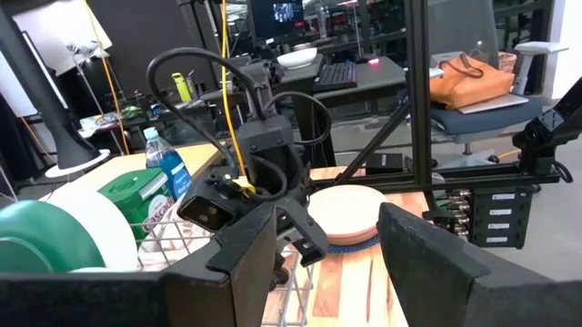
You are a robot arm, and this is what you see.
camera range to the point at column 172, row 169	77 cm.
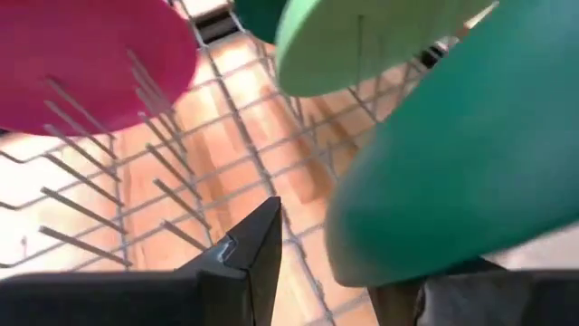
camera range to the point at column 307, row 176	33 cm.
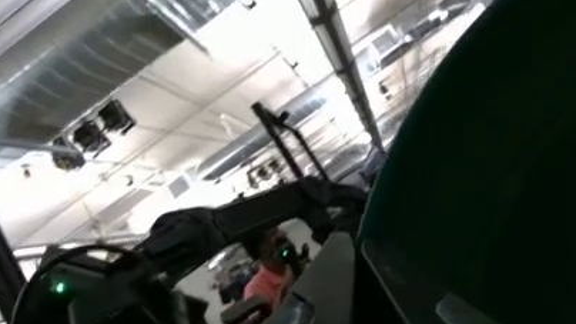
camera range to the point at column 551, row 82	13 cm.
